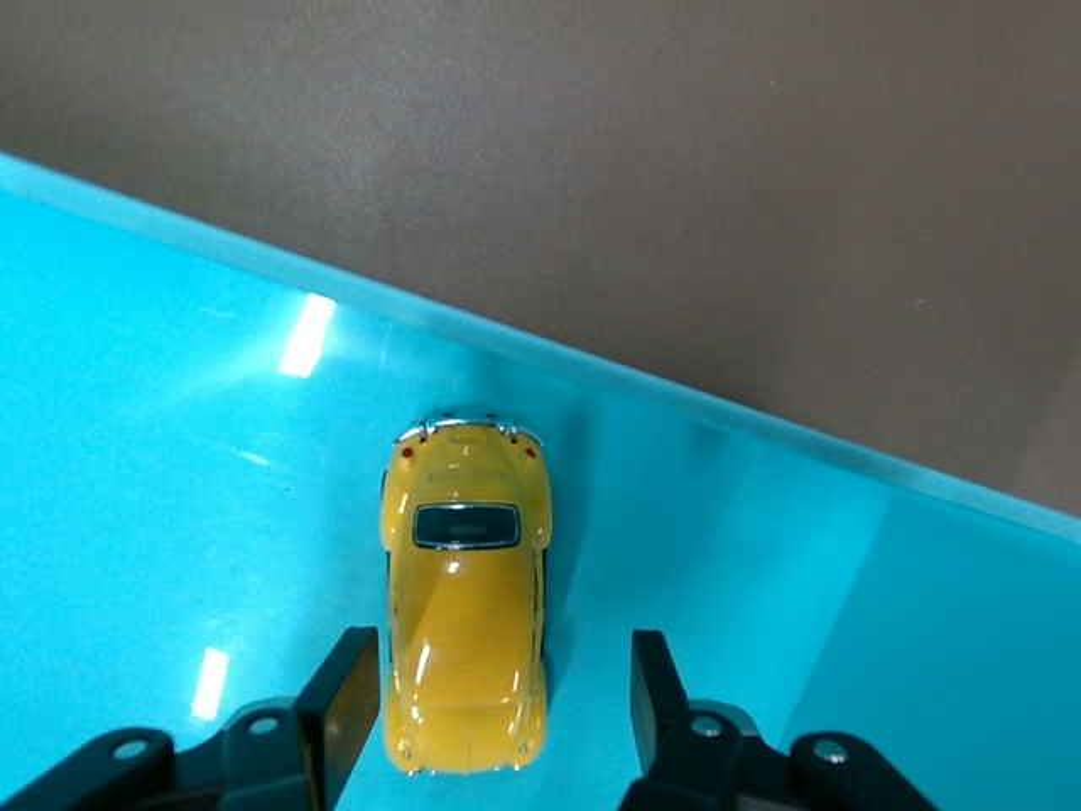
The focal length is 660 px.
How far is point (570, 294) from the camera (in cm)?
18.5
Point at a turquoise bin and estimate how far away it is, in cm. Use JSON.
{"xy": [200, 426], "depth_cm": 18.4}
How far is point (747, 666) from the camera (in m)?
0.220
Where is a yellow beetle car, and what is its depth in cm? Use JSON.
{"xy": [467, 494], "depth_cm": 16.1}
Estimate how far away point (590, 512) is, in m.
0.200
